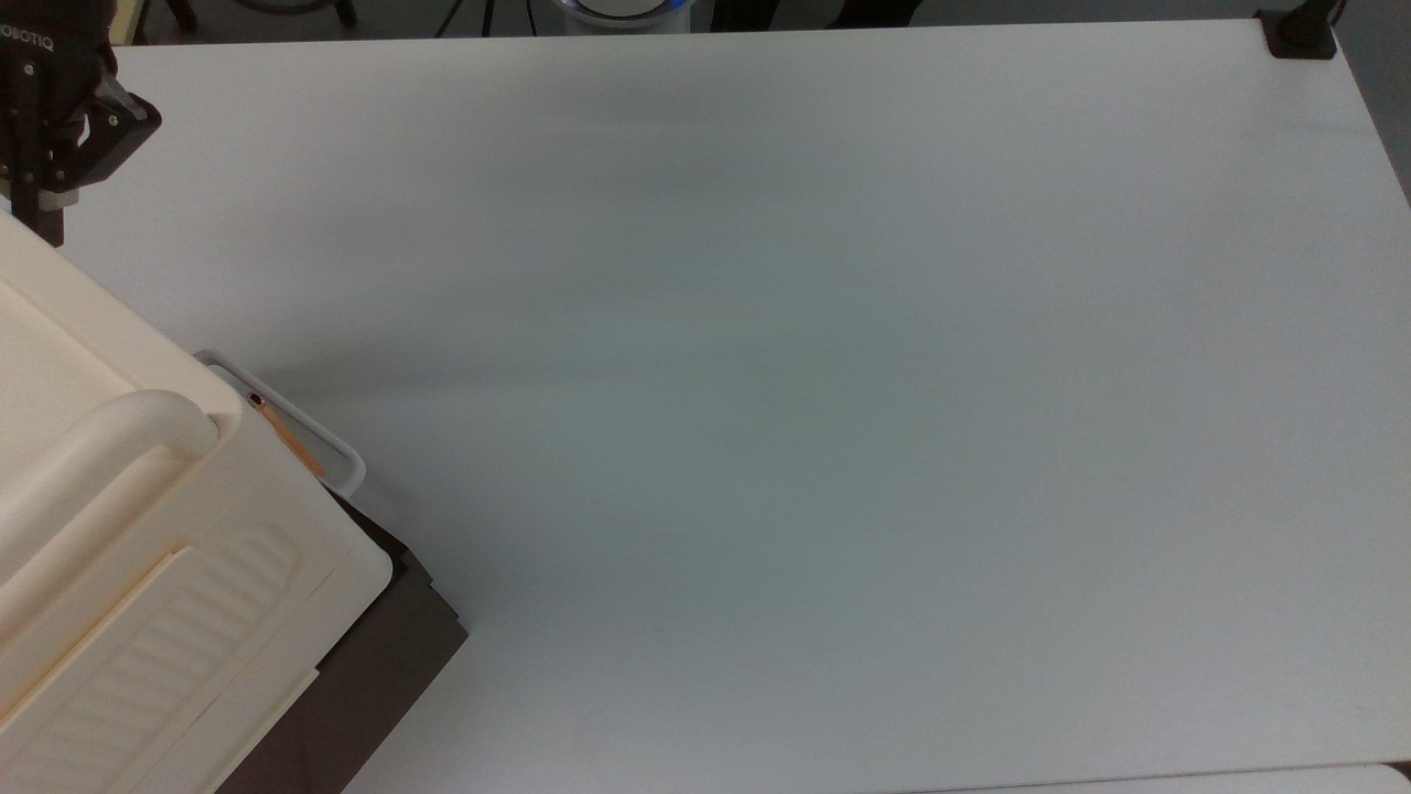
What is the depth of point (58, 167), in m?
0.507
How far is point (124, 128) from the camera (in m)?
0.492
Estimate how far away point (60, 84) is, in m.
0.490
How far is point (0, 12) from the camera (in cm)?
45.5
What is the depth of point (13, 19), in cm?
45.9
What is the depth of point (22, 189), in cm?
51.8
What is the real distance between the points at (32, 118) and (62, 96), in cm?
1.9
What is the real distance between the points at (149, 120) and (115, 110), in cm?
1.9
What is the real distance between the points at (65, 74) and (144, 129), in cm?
4.1
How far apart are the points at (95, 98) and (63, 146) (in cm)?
4.7
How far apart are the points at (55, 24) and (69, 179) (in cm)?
7.6
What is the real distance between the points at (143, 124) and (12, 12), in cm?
7.0
